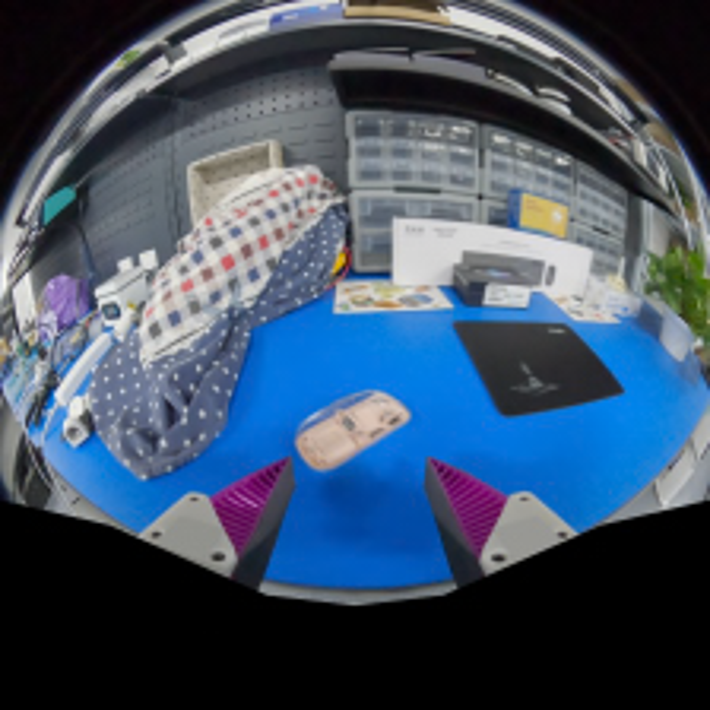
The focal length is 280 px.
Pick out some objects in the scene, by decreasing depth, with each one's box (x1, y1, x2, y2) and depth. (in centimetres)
beige storage basket: [187, 139, 282, 225]; 58.9 cm
sticker sheet: [333, 279, 453, 314]; 52.9 cm
white product box: [393, 219, 593, 298]; 52.1 cm
sticker sheet: [552, 295, 618, 323]; 48.8 cm
black box: [453, 254, 536, 307]; 47.2 cm
yellow box: [520, 193, 571, 238]; 44.3 cm
checkered polka dot cloth: [139, 165, 342, 365]; 37.8 cm
black mouse pad: [453, 320, 624, 415]; 33.3 cm
checkered polka dot cloth: [89, 200, 349, 479]; 25.7 cm
purple object: [212, 460, 288, 555]; 9.7 cm

